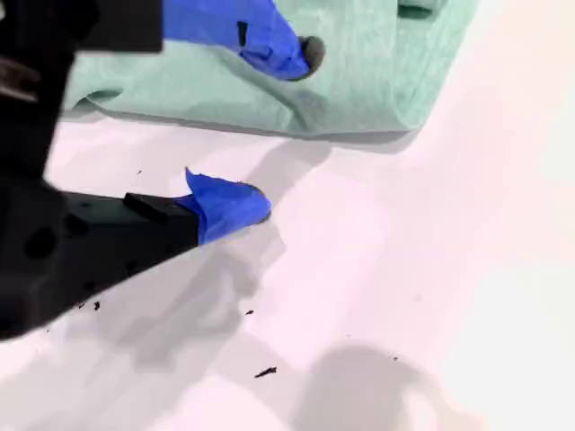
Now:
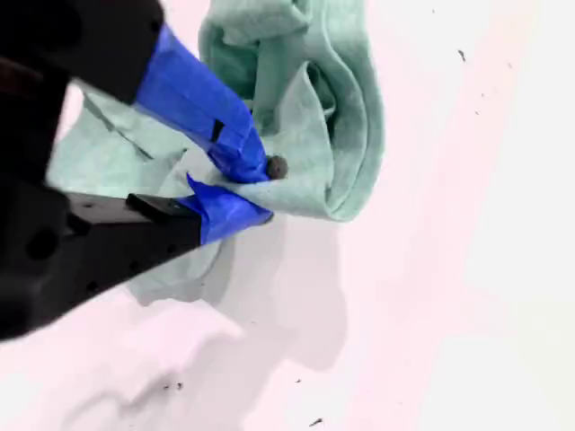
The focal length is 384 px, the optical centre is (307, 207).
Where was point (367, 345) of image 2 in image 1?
[336, 318]
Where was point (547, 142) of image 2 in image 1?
out of view
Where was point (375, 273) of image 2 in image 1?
[360, 227]
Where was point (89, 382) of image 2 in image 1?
out of view
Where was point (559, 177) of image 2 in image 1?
out of view
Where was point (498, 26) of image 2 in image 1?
out of view
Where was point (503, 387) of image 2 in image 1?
[512, 391]
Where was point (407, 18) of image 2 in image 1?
out of view
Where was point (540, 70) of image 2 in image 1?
out of view
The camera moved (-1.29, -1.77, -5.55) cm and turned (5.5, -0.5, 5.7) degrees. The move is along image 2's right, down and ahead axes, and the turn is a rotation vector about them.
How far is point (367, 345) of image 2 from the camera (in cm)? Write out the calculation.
Match in image 1: (336, 318)
Lens distortion: too large to triangulate
Estimated depth ≈ 20.0 cm
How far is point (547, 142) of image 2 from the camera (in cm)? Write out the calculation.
Match in image 1: out of view, so can't triangulate
Estimated depth ≈ 21.1 cm
